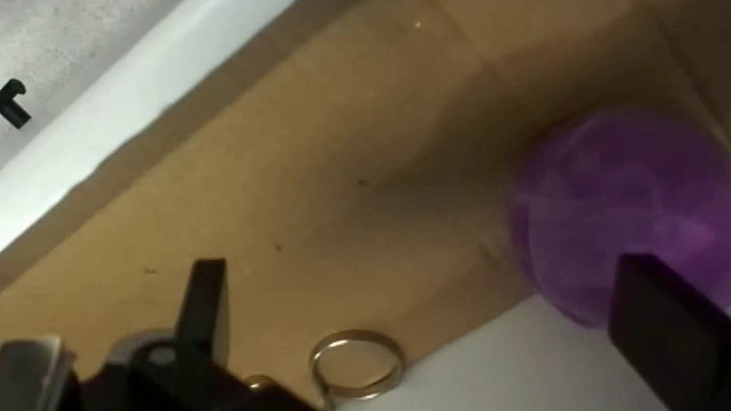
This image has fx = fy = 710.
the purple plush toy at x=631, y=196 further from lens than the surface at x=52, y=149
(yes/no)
Yes.
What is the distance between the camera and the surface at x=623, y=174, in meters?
Approx. 0.200m.
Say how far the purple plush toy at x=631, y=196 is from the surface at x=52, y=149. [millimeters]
Approx. 148mm.
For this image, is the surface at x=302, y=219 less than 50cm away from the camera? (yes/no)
Yes.
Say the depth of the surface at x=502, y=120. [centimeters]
Approx. 21.5cm.
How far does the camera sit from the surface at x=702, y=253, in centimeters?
Approx. 19.8cm.
